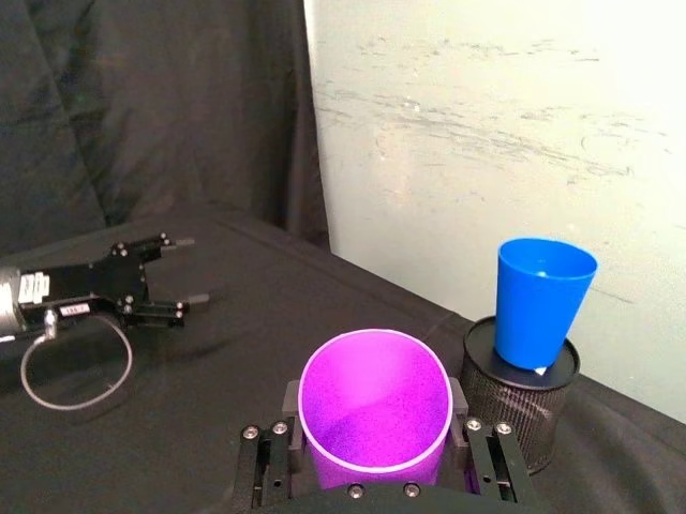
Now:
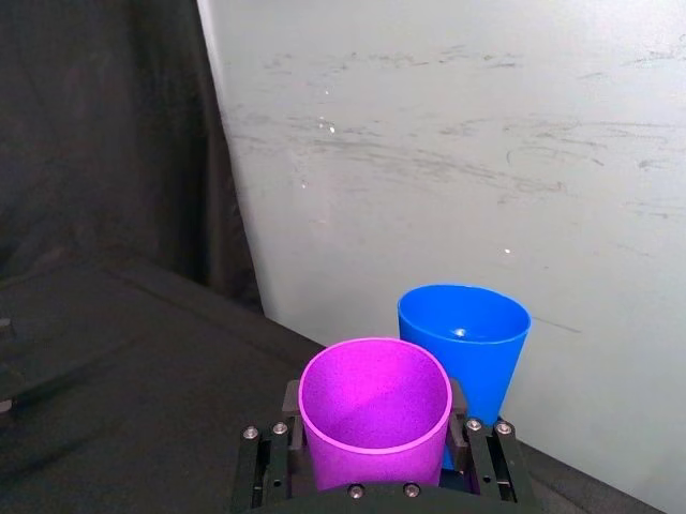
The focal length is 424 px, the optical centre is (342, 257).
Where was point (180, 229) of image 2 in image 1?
[269, 190]
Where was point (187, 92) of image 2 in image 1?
[286, 67]
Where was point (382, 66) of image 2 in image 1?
[472, 54]
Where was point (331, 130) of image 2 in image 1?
[416, 108]
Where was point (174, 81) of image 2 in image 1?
[276, 57]
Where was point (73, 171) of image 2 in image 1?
[191, 133]
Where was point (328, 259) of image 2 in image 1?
[398, 226]
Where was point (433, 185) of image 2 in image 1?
[508, 164]
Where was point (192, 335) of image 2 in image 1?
[298, 274]
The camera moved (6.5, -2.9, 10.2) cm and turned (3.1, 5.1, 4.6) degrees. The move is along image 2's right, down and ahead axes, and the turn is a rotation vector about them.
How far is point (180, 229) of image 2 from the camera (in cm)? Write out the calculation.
In image 1: (269, 190)
Lens distortion: small
Corrected for the turn = (269, 190) rotated by (-3.1, -5.1, -4.6) degrees = (226, 220)
Disparity in x = 226 − 180 = 46 px
Pixels from centre = 226 − 342 = -116 px
Depth = (focal length × move right − pixels from centre × move ahead) ÷ disparity = (424 × 6.5 − (-116) × 10.2) ÷ 46 = (2756 − (-1183.2)) ÷ 46 = 3939.2 ÷ 46 = 85.6 cm
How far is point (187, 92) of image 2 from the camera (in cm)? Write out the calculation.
In image 1: (286, 67)
Lens distortion: small
Corrected for the turn = (286, 67) rotated by (-3.1, -5.1, -4.6) degrees = (235, 97)
Disparity in x = 235 − 187 = 48 px
Pixels from centre = 235 − 342 = -107 px
Depth = (focal length × move right − pixels from centre × move ahead) ÷ disparity = (424 × 6.5 − (-107) × 10.2) ÷ 48 = (2756 − (-1091.4)) ÷ 48 = 3847.4 ÷ 48 = 80.2 cm
